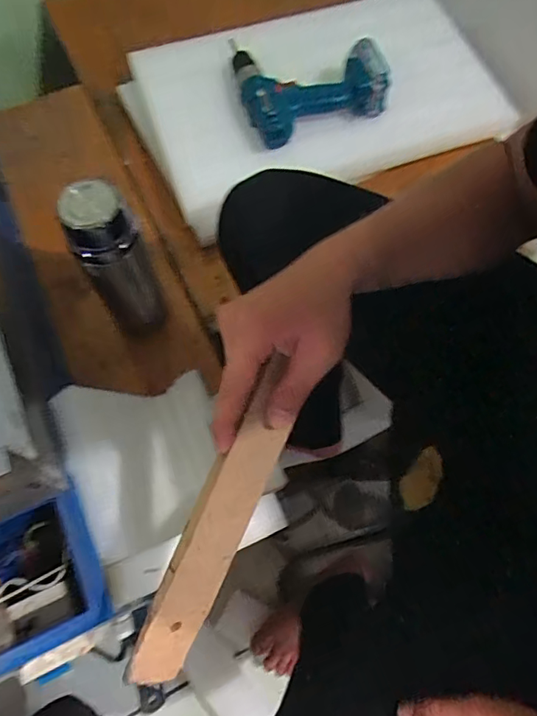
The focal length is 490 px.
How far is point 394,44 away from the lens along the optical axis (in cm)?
88.9

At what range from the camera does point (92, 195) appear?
0.49 metres

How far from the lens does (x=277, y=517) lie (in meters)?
0.46

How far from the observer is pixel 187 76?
0.78m

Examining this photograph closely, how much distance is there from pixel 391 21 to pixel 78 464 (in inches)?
35.93

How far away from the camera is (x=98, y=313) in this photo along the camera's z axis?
69.5cm

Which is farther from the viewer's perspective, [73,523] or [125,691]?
[125,691]

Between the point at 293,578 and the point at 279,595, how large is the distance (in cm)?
4.0

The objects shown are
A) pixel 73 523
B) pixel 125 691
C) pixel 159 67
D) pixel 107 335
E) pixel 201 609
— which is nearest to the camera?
pixel 201 609

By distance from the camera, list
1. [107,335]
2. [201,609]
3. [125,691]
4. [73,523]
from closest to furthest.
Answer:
[201,609]
[73,523]
[107,335]
[125,691]

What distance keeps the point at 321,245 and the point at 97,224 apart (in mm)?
245

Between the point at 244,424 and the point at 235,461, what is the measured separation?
0.03 meters

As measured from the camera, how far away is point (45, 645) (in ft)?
1.31

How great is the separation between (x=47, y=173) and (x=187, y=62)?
0.30 m

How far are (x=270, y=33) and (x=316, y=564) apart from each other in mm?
912

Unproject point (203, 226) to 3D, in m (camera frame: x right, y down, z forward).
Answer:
(-0.097, -0.195, 0.721)

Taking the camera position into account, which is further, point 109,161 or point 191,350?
point 109,161

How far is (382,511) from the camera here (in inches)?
36.03

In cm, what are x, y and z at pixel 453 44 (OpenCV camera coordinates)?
(35.0, -59.2, 91.9)

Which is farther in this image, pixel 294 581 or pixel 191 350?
pixel 294 581

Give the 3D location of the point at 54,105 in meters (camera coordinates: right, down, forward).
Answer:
(-0.366, -0.432, 0.832)

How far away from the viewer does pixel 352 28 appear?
85.6 cm

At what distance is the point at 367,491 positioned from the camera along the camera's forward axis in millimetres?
904
